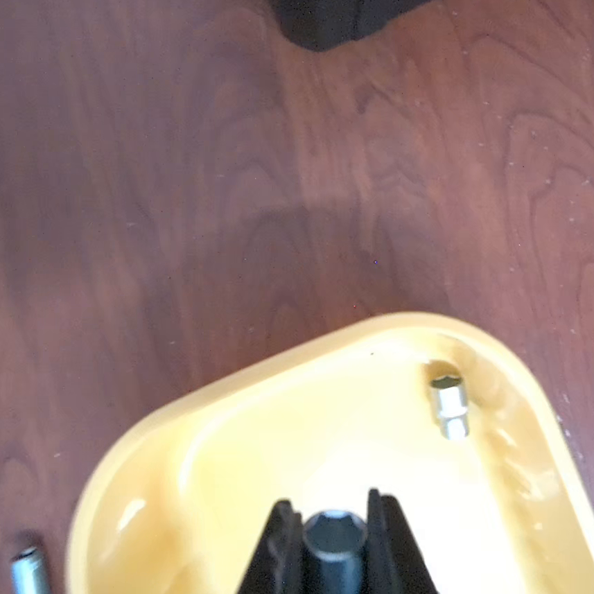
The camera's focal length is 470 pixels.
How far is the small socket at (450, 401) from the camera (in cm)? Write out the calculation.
Physical size ~ 2.9 cm
Opposite edges: (445, 375), (459, 440)
Size in pixels = sqrt((459 - 445)**2 + (440 - 375)**2) = 66 px
Depth = focal length * physical size / size in pixels = 470 * 2.9 / 66 = 20.7 cm
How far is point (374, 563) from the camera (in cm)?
7.2
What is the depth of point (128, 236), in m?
0.220
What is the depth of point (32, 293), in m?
0.217
